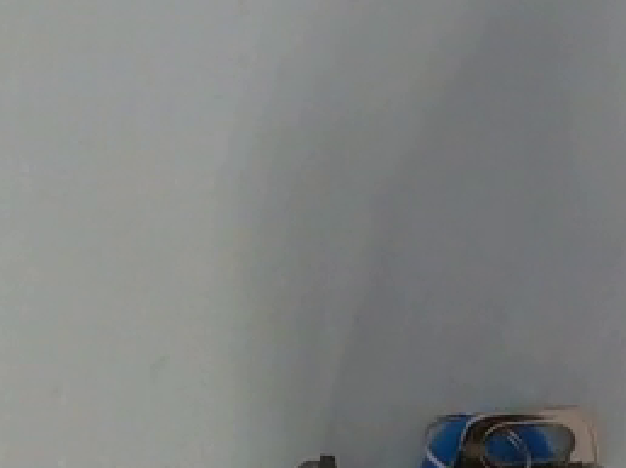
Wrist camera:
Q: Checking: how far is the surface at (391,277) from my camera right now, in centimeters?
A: 15.1 centimeters.
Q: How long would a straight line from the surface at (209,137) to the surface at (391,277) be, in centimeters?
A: 3.5 centimeters.
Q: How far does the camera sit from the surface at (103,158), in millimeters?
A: 152 millimeters.
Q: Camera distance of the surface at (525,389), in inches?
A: 5.9 inches.
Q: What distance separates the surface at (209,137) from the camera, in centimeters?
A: 15.1 centimeters.
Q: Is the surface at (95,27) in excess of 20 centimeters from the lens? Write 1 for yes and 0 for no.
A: 0
